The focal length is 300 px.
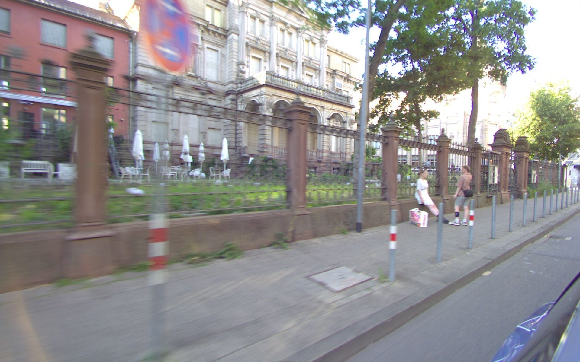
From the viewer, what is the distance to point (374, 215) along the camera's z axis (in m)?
7.30

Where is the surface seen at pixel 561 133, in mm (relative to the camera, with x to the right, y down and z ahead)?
(22305, -3410, 24313)

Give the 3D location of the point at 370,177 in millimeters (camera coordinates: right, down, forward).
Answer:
(2108, -11, 7494)

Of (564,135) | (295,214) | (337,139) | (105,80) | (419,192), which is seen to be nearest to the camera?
(105,80)

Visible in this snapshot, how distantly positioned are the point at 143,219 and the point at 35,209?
194 cm

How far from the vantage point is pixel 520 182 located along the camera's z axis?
17.4 m

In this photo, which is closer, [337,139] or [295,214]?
[295,214]

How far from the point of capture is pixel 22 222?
12.3 ft

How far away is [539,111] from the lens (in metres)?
24.6

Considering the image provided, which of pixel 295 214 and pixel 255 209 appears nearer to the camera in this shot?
pixel 295 214

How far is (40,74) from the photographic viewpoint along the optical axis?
3258 mm

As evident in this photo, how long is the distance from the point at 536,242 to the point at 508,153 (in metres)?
9.82

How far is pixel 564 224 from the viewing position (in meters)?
9.79

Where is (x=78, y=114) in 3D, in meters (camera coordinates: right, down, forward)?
(-14.49, -4.22, 20.91)

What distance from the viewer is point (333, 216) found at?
6323 mm

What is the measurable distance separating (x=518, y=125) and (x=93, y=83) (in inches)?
1282

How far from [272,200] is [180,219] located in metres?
2.53

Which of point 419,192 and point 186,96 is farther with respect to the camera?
point 419,192

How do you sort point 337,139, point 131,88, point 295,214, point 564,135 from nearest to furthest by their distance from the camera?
point 131,88, point 295,214, point 337,139, point 564,135

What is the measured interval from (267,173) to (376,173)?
3542mm

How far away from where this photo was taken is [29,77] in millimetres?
3207

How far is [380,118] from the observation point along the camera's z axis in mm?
13007

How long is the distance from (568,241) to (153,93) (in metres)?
9.52
